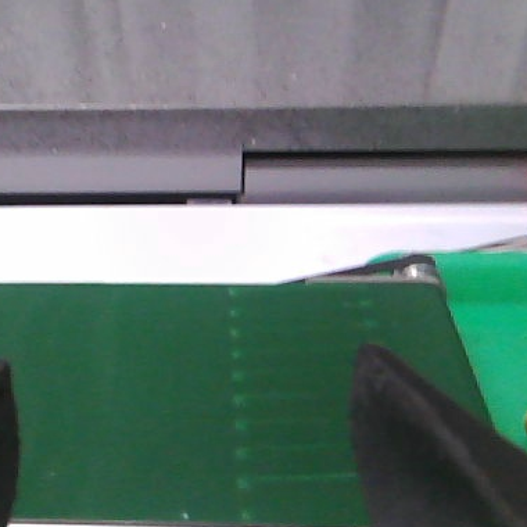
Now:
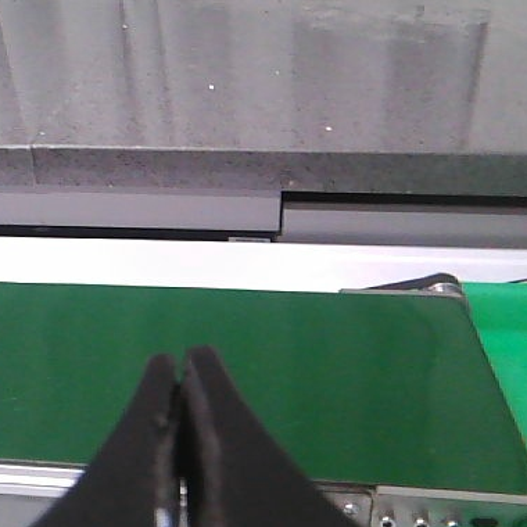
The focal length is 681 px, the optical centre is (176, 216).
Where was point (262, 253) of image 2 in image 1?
[224, 216]
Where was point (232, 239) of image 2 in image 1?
[190, 201]
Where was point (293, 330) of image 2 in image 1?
[257, 331]
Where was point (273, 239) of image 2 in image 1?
[235, 199]
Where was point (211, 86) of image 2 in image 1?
[164, 25]
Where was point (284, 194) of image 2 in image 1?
[246, 154]
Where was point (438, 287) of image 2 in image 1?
[413, 270]
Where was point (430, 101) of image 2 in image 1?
[403, 40]
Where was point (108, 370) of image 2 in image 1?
[52, 392]
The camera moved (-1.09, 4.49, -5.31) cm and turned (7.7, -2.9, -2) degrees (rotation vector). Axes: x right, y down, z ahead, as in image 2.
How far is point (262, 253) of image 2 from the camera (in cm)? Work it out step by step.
In image 1: (224, 216)
Lens distortion: small
With the camera's turn undone = (224, 216) rotated by (-7.7, 2.9, 2) degrees = (258, 311)
Parallax in y = 311 - 253 = 58 px
Pixels from centre = 311 - 216 = 95 px
Depth = (focal length × move down - pixels from centre × move ahead) / parallax = (681 × 4.49 - 95 × (-5.31)) / 58 = (3057.69 - (-504.45)) / 58 = 3562.14 / 58 = 61.4 cm
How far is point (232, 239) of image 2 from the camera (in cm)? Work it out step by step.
In image 1: (190, 201)
Lens distortion: small
With the camera's turn undone = (190, 201) rotated by (-7.7, 2.9, 2) degrees = (224, 294)
Parallax in y = 294 - 239 = 55 px
Pixels from centre = 294 - 216 = 78 px
Depth = (focal length × move down - pixels from centre × move ahead) / parallax = (681 × 4.49 - 78 × (-5.31)) / 55 = (3057.69 - (-414.18)) / 55 = 3471.87 / 55 = 63.1 cm
